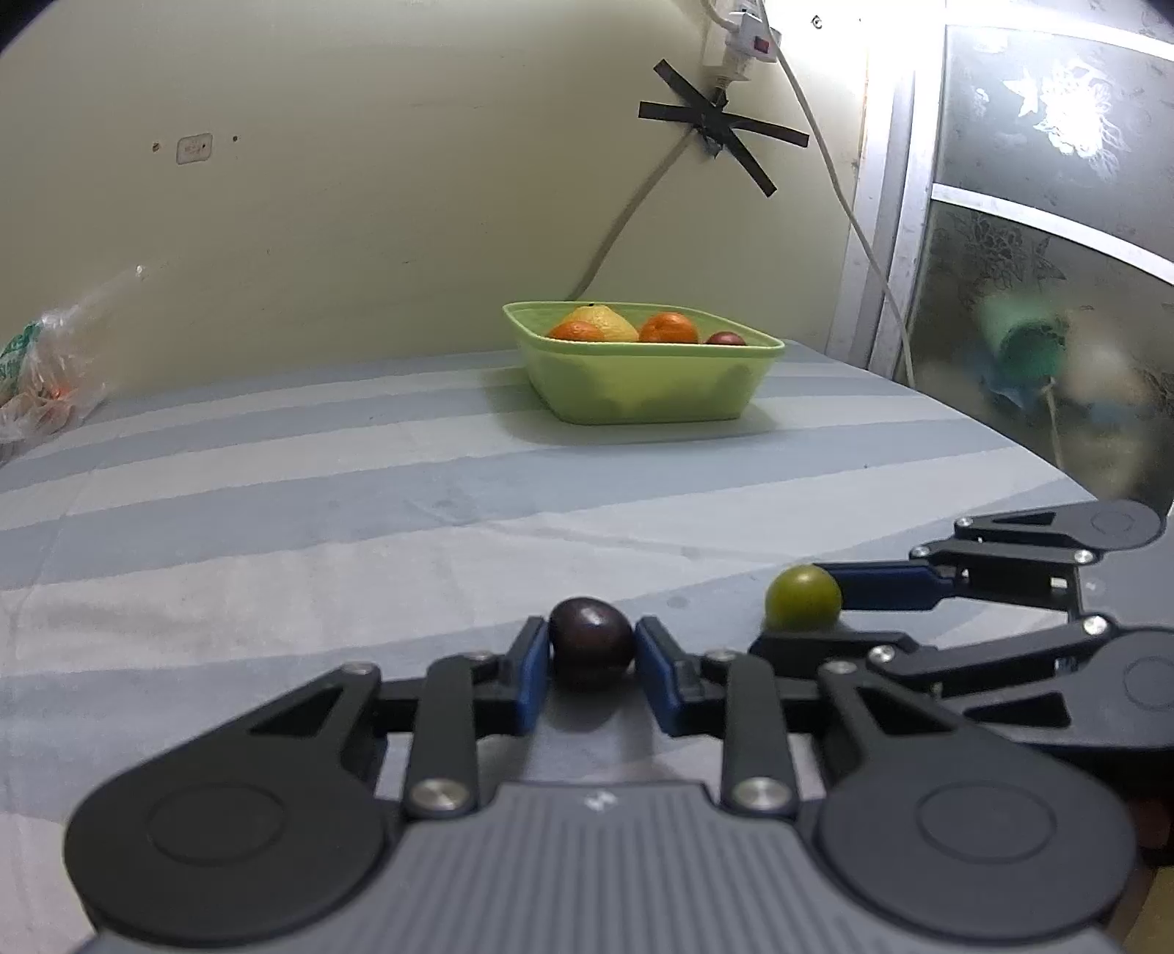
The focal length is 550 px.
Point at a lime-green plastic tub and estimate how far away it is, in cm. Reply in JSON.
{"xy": [593, 382], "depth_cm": 30.5}
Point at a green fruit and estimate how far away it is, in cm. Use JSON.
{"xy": [805, 597], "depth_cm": 17.2}
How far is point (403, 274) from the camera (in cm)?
43.2
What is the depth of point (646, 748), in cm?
14.1
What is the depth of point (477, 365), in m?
0.441
